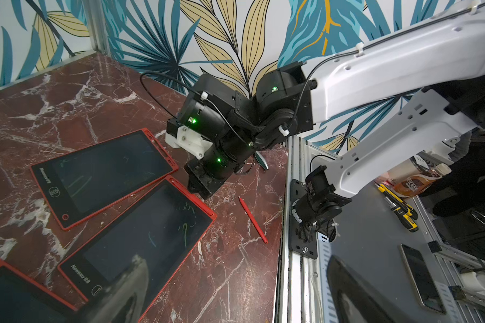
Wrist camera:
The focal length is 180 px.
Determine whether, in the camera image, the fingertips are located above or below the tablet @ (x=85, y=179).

below

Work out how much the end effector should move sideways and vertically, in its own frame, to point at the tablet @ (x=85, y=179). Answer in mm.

left by 295 mm, then down by 103 mm

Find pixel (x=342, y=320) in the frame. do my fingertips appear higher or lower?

higher

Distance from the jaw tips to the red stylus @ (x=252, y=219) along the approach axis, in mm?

261 mm

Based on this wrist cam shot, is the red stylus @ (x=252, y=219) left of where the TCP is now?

nope

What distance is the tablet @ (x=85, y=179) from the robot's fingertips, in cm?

39.2 cm

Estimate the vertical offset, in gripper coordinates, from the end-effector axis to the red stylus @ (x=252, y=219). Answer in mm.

down by 221 mm

